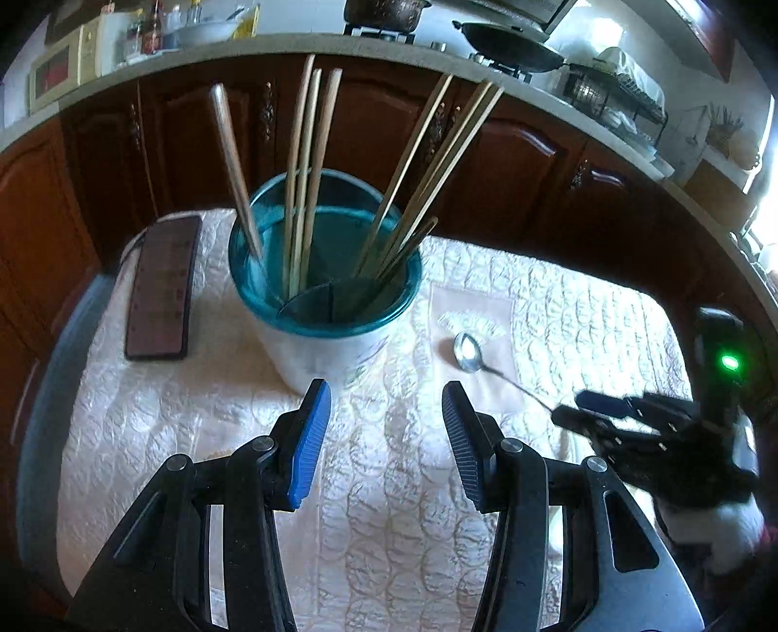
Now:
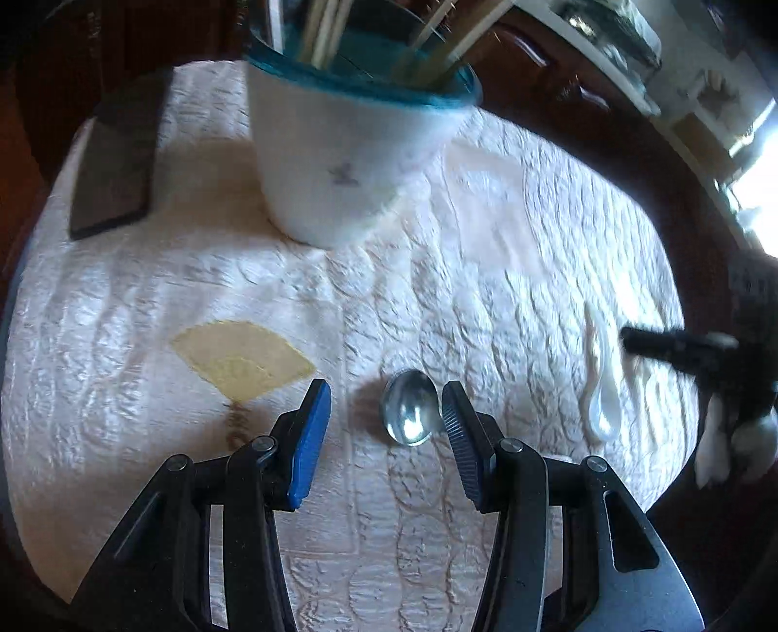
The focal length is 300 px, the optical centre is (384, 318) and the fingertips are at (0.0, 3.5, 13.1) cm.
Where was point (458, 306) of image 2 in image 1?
[422, 447]
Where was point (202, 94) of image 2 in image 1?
[223, 250]
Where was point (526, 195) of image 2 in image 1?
[513, 327]
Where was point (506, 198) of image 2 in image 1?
[491, 334]
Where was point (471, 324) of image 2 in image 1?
[430, 463]
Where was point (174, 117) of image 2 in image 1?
[204, 270]
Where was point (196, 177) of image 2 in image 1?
[222, 330]
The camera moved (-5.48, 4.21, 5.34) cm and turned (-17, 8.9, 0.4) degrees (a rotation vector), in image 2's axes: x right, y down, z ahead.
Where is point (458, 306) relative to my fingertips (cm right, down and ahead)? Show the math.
Same point in image 1: (422, 447)
Lens distortion: small
Without the rotation = (422, 447) rotated by (17, -8.9, -0.4) degrees = (374, 350)
Parallax in x = 374 − 458 = -84 px
Pixels from centre = 374 − 384 = -10 px
Depth = (focal length × move right − pixels from centre × move ahead) ÷ parallax = (300 × (-5.48) − (-10) × 5.34) ÷ (-84) = (-1644 − (-53.4)) ÷ (-84) = -1590.6 ÷ (-84) = 18.9 cm
Right of the camera = (x − centre x) × depth ÷ focal length = (458 − 384) × 18.9 ÷ 300 = 4.7 cm
Down from the camera = (y − centre y) × depth ÷ focal length = (306 − 318) × 18.9 ÷ 300 = -0.8 cm
Offset = (right, down, depth) − fingertips = (4.7, -0.8, 18.9) − (0.0, 3.5, 13.1) = (4.7, -4.3, 5.8) cm
Is that point where the fingertips would close? no
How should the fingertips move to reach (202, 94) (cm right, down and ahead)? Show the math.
Same point in image 1: (223, 250)
Lens distortion: too large to triangulate
Depth by eye ≈ 16.0 cm
Right of the camera ≈ -15.1 cm
Down from the camera ≈ -18.5 cm
Offset = (right, down, depth) − fingertips = (-15.1, -18.5, 16.0) − (0.0, 3.5, 13.1) = (-15.1, -22.0, 2.9) cm
Is that point where the fingertips would close? no
